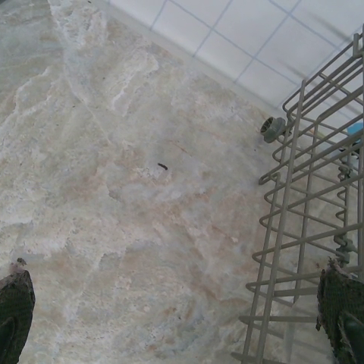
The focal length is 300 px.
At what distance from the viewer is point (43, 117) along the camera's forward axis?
0.297 meters

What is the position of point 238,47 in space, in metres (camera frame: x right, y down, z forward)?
(0.080, -0.190, 0.421)

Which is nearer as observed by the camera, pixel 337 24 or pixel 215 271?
pixel 215 271

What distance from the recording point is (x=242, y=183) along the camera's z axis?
0.367 meters

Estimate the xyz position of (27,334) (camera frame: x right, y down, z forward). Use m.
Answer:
(-0.048, 0.048, 0.090)

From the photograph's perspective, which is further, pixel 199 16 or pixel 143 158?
pixel 199 16

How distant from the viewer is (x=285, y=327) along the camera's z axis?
0.312 m

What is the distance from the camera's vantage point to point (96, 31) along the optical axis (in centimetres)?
37.2

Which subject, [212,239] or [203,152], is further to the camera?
[203,152]

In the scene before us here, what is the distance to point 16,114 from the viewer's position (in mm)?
287

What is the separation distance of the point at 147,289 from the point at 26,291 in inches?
7.66

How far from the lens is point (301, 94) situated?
0.341 meters

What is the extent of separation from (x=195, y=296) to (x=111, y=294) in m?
0.081

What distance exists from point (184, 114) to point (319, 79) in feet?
0.665

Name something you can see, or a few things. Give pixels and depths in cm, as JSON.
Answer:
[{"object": "counter", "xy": [83, 166], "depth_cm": 29.3}]

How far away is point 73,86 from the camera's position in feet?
1.071

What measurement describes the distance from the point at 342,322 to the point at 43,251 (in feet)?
0.765

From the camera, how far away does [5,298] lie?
7.8 cm
